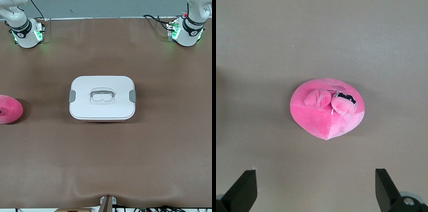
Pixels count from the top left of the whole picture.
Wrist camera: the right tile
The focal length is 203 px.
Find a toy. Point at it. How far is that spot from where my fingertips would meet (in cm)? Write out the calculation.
Where the fingertips would meet: pixel (316, 173), depth ≈ 16.4 cm
Toy: pixel (327, 110), depth ≈ 43.5 cm
Ahead = object depth − fingertip depth = 43.5 − 16.4 = 27.1 cm
Right of the fingertips ≈ 0.6 cm
Down from the fingertips ≈ -3.6 cm
Straight-line distance = √(ahead² + right² + down²) = √(27.1² + 0.6² + (-3.6)²) = 27.3 cm
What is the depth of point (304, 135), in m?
0.613
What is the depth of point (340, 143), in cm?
61.2
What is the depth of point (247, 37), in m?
0.572
